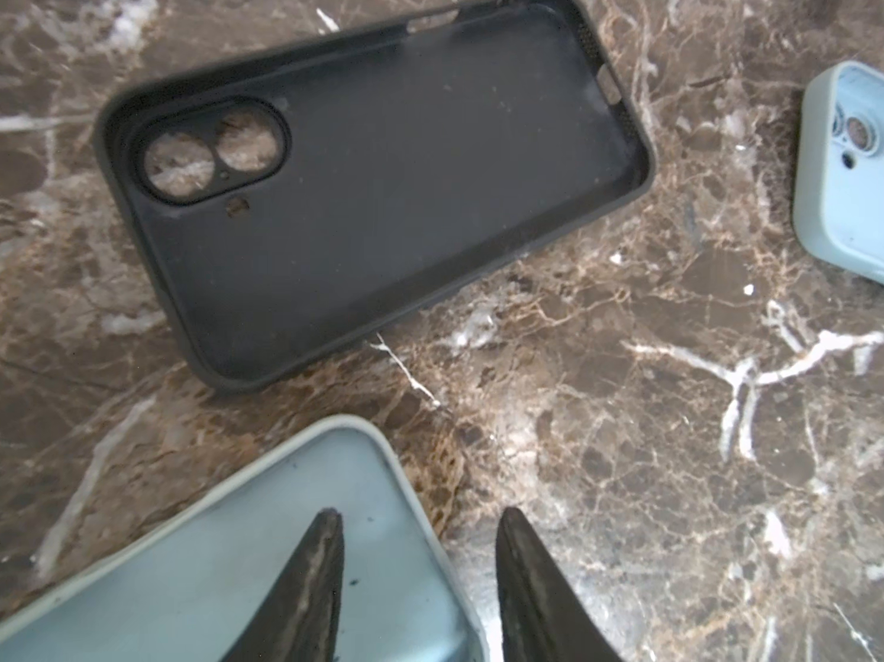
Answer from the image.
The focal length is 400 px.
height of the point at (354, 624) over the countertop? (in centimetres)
0.0 centimeters.
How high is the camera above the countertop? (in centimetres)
11.1 centimeters.
